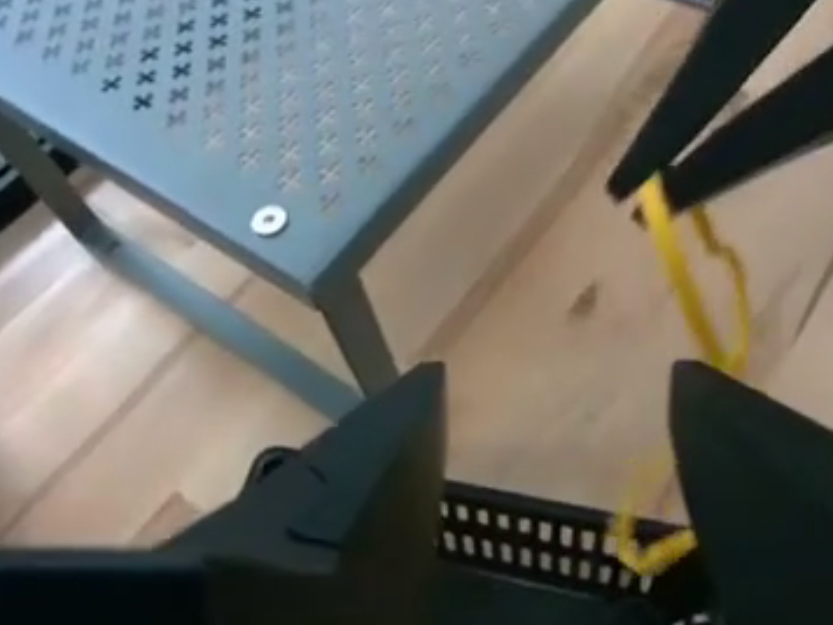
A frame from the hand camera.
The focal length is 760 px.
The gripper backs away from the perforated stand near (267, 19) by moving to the right.
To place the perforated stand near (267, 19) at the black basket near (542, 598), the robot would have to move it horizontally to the right in the image.
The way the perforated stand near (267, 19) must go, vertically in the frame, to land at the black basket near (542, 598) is down.
